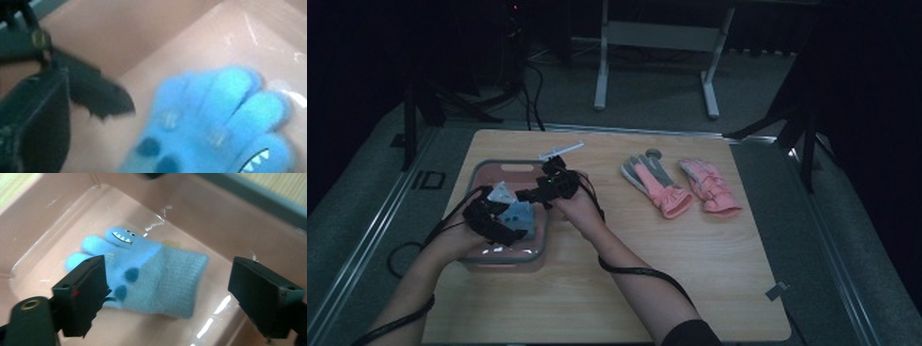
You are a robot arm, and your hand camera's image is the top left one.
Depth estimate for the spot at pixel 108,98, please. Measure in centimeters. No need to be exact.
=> ~16 cm.
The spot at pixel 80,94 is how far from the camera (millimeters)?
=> ~160 mm.
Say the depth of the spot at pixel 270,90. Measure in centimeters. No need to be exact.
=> ~23 cm.
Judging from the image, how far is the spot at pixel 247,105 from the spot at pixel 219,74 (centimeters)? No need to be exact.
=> ~3 cm.
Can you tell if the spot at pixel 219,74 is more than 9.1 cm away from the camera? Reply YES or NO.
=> YES.
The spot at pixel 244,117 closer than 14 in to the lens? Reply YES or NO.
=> YES.
